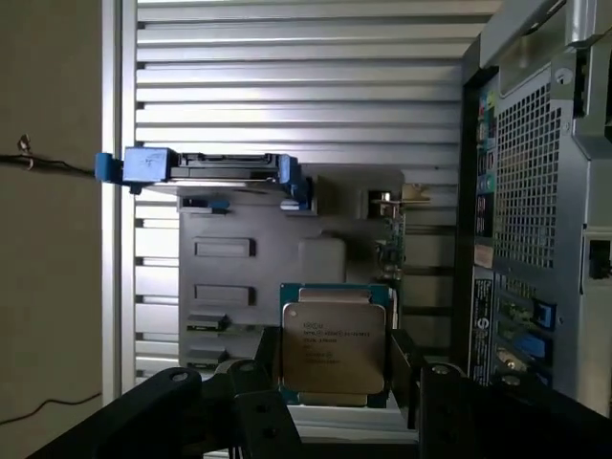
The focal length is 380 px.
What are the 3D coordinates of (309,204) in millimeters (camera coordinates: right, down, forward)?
(3, -26, 329)

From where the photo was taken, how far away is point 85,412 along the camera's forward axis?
4.215 ft

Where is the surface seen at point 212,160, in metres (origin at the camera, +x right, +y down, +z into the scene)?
(-0.053, -0.042, 0.216)

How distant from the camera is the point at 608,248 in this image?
0.185 meters

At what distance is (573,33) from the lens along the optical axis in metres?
0.192

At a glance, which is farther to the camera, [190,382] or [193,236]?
[193,236]

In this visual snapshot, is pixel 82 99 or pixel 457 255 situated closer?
pixel 457 255

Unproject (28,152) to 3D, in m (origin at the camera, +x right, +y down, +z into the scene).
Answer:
(-0.429, -0.126, 0.576)

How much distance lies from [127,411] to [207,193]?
0.206 m

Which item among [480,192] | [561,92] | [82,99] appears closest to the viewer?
[561,92]

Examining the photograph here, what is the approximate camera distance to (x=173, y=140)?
0.376 meters

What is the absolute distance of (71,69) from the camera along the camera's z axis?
1.244m

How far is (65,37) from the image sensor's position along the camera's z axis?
124.3 centimetres

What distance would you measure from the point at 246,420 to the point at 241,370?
27 mm

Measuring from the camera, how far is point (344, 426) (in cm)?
37.0

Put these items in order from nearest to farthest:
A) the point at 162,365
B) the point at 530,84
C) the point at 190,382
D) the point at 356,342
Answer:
the point at 190,382, the point at 356,342, the point at 530,84, the point at 162,365

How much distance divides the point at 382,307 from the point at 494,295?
0.790 feet

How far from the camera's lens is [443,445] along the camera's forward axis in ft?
0.236

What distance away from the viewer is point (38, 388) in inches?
51.36

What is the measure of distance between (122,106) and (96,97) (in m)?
1.048

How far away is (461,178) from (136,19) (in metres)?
0.351

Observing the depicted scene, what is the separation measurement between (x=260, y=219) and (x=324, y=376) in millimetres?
240

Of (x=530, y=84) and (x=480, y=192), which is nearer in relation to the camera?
(x=530, y=84)
